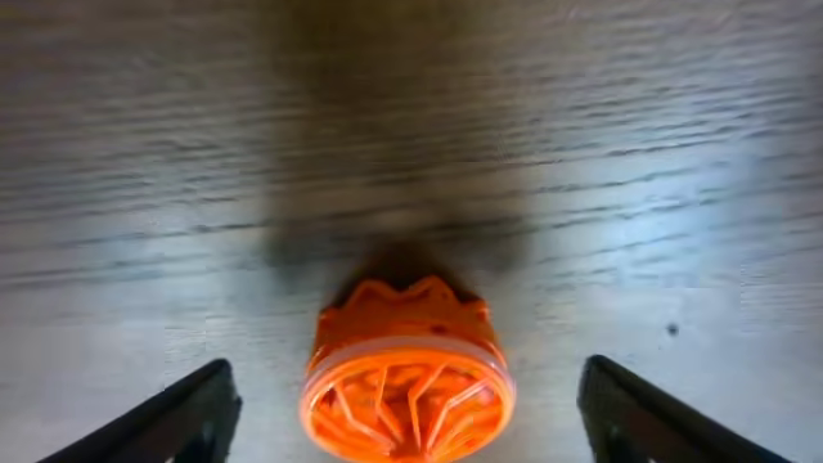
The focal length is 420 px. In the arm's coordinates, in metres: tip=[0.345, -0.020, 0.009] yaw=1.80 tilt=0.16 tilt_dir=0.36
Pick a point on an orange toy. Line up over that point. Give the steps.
Orange toy: at (405, 383)
Where the gripper would land: (409, 380)
Offset right in the picture: about -0.001 m
Offset up in the picture: about 0.005 m
Picture right, in the arm's axes = (cos(yaw), sin(yaw)) = (cos(1.80), sin(1.80)) = (-0.227, 0.974)
Picture up, in the arm's axes = (-sin(yaw), cos(yaw)) = (-0.974, -0.227)
Move = offset right * picture right + offset up * picture up = -0.001 * (-0.227, 0.974) + 0.005 * (-0.974, -0.227) = (-0.005, -0.002) m
Target = tip + move = (0.345, -0.020) + (-0.005, -0.002) = (0.340, -0.022) m
Length of the move = sqrt((-0.005)^2 + (-0.002)^2) = 0.005 m
Lined up before moving (within 0.02 m)? 0.005 < 0.02, so yes
